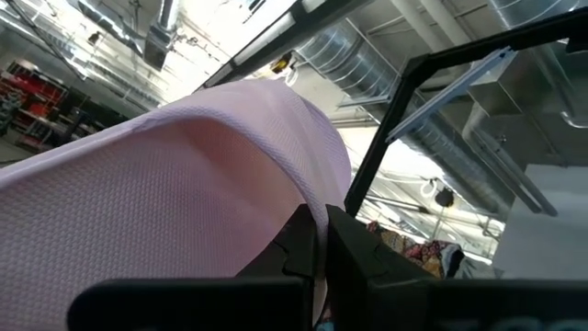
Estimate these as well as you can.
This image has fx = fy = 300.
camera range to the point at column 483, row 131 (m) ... 2.41
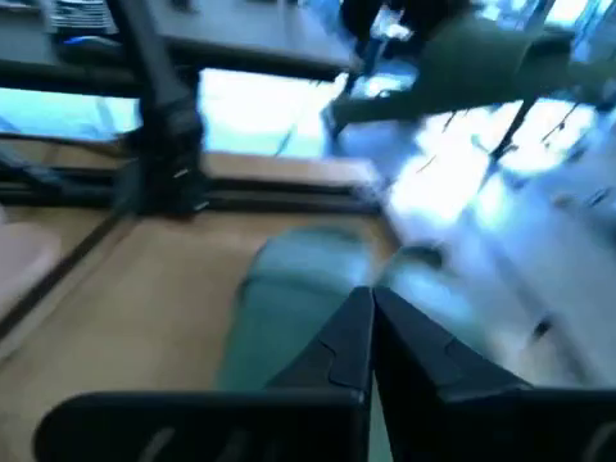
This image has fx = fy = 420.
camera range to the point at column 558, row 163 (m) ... 3.60
